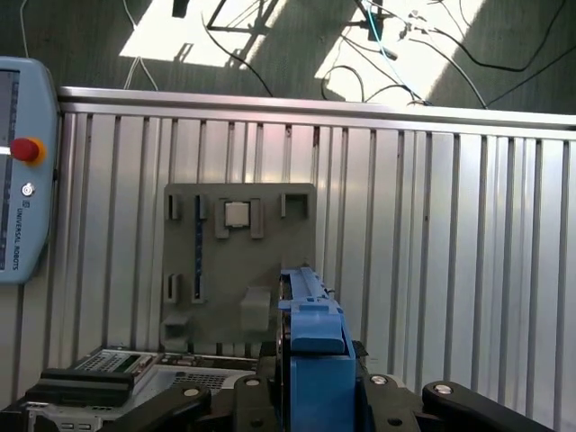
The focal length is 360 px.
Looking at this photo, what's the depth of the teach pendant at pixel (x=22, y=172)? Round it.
About 0.46 m.
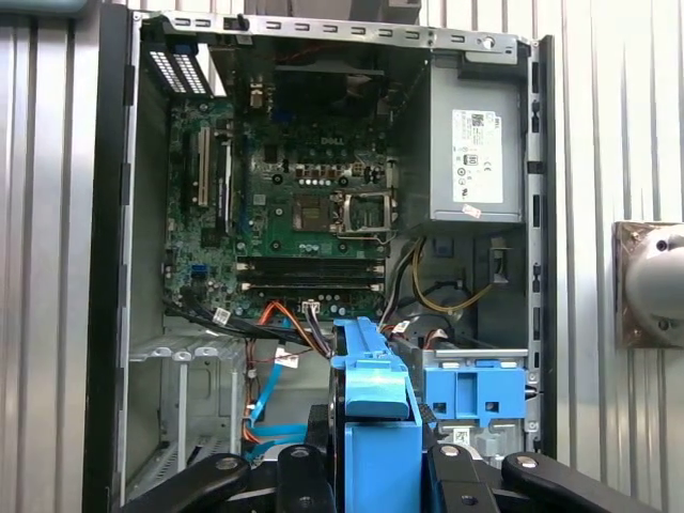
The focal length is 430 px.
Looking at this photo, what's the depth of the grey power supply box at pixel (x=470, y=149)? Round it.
About 0.35 m.
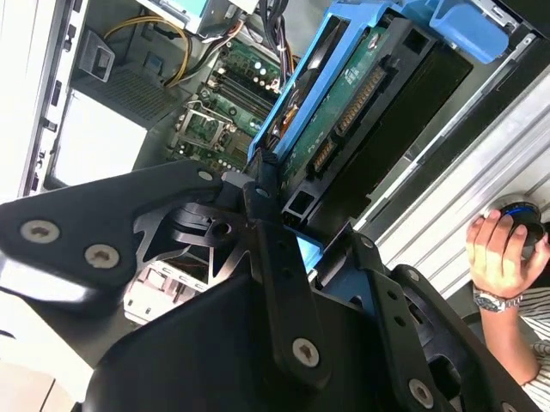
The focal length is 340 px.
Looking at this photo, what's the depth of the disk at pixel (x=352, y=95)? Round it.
About 0.11 m.
